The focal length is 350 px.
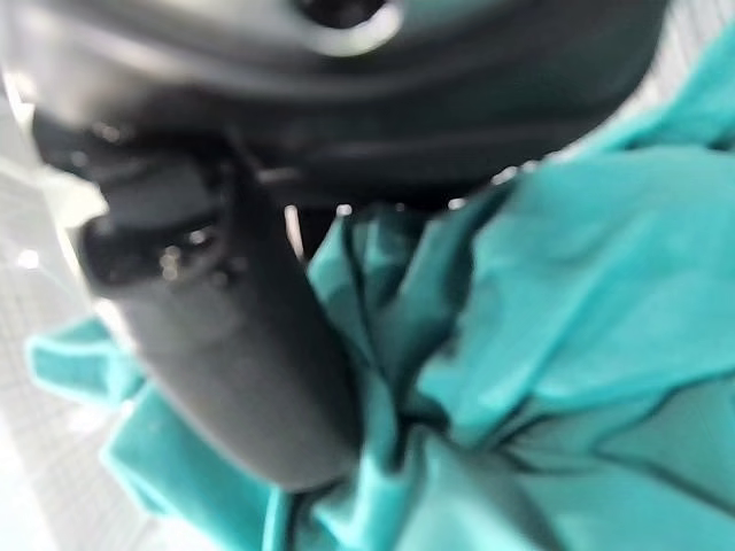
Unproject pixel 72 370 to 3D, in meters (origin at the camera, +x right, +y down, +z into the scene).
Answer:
(-0.086, 0.024, 0.101)

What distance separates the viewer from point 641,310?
74 millimetres

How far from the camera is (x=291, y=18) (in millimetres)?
41

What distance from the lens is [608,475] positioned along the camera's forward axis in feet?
0.23

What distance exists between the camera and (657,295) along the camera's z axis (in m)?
0.07

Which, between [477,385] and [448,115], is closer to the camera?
[448,115]

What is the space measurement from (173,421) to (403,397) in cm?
5.8

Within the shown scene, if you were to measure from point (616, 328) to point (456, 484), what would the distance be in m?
0.05

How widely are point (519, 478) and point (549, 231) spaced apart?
0.06 m

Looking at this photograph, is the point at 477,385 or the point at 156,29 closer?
the point at 156,29

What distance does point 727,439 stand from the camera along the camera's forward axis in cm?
6.8

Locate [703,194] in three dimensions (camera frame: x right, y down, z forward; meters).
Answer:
(0.073, -0.020, 0.074)

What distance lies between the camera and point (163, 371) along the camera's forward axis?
0.06 m

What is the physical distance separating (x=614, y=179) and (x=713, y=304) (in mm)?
33

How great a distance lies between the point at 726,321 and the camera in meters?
0.07

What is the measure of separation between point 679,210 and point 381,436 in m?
0.08

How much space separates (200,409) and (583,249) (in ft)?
0.29

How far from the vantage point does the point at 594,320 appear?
7.5 cm

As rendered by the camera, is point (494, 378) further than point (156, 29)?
Yes

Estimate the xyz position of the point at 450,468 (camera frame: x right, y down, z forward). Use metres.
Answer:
(0.018, 0.039, 0.074)

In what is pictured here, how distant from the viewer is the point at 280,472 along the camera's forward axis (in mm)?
76
